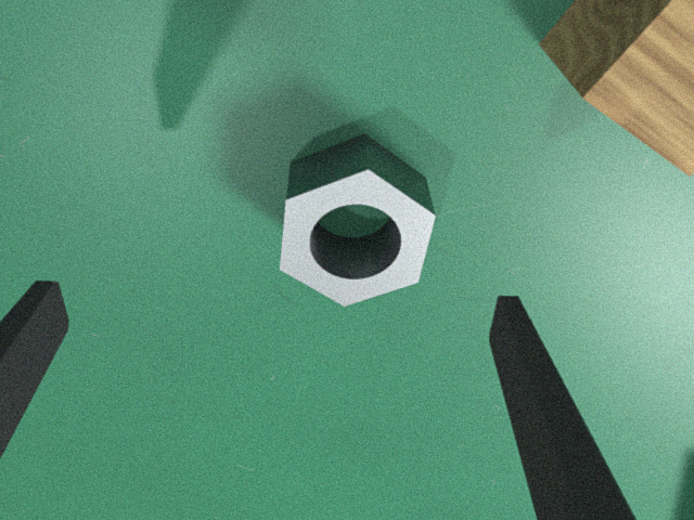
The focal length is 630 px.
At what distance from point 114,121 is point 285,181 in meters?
0.05

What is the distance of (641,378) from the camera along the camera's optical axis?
0.757ft

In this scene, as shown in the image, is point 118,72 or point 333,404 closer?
point 118,72

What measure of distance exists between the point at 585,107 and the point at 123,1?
4.69 inches

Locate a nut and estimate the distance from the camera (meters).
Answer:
(361,256), 0.182 meters

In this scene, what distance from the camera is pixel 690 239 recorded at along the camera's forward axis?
194 millimetres

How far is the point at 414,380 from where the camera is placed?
22.9 cm

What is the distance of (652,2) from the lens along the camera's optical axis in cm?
12.3

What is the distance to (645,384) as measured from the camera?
23.3cm

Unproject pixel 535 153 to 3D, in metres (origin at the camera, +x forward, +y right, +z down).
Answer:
(0.174, 0.052, -0.030)

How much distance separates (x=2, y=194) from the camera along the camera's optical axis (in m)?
0.18

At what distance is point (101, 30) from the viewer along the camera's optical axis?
152 mm

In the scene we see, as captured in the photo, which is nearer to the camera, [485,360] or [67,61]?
[67,61]

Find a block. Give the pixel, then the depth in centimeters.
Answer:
(633, 67), 12.5 centimeters

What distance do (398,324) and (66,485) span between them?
0.528 feet

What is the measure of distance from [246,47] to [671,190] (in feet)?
0.41

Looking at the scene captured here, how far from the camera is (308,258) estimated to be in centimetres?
16.9

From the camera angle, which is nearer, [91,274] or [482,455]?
[91,274]

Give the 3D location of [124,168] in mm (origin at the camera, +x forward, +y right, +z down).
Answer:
(174, -62, -25)
